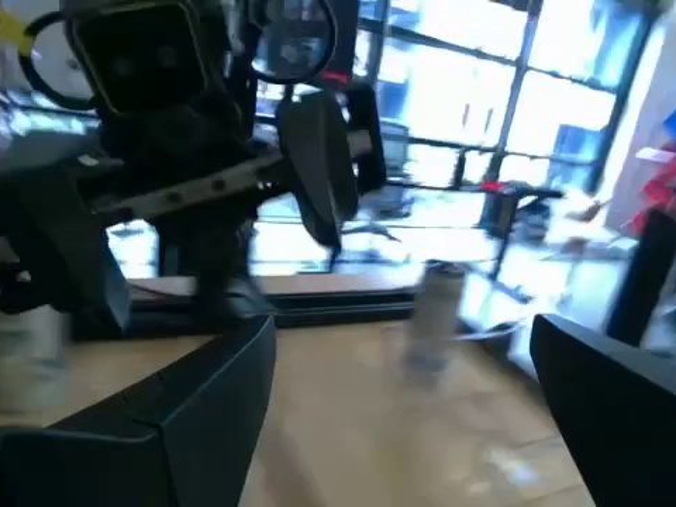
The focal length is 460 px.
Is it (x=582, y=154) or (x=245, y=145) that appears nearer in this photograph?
(x=245, y=145)

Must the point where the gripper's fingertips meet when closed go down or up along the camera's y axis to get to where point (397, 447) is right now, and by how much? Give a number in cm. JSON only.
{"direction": "down", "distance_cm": 18.0}

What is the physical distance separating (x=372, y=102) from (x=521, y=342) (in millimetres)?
582

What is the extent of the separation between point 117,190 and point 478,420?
0.467 meters

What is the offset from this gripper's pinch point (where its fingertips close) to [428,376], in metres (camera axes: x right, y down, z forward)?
(0.093, 0.130, 0.437)

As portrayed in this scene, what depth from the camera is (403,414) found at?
0.514 meters

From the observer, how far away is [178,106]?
20.5 centimetres

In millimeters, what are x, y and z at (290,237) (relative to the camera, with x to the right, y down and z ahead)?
(-331, -117, 3339)

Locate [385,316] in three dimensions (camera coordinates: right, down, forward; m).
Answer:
(0.077, 0.100, 0.729)

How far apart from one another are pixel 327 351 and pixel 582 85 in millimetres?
4056

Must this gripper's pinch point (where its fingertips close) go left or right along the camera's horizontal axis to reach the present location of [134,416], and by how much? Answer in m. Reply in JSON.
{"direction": "left", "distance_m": 0.044}

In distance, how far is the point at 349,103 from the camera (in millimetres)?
214

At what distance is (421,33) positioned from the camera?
339.9 cm

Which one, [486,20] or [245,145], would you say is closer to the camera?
[245,145]

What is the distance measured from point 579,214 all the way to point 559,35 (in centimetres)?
147.9

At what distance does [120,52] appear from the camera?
0.185 meters

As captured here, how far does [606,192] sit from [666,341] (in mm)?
1379

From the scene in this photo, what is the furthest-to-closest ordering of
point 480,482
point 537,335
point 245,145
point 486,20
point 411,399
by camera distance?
1. point 486,20
2. point 411,399
3. point 480,482
4. point 245,145
5. point 537,335

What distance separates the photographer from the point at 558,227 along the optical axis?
348.2 cm

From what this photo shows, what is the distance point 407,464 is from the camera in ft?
1.451

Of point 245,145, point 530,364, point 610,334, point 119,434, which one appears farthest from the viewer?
point 610,334

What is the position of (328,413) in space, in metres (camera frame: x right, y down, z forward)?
(-0.009, 0.174, 0.500)

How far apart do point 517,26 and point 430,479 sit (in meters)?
3.938

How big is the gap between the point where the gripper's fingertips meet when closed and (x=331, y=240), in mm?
61

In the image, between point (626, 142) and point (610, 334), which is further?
point (626, 142)

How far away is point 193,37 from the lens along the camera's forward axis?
19.1 cm

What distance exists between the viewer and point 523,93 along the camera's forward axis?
144.72 inches
